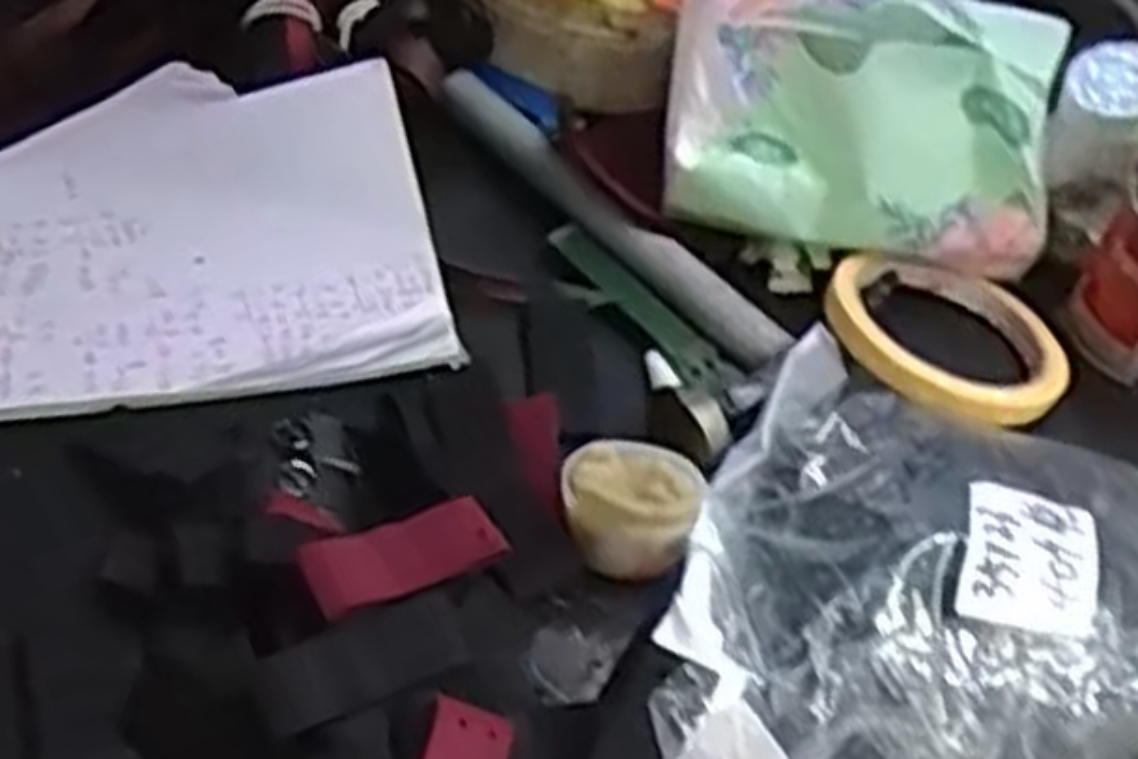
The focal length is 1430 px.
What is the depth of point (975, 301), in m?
0.531
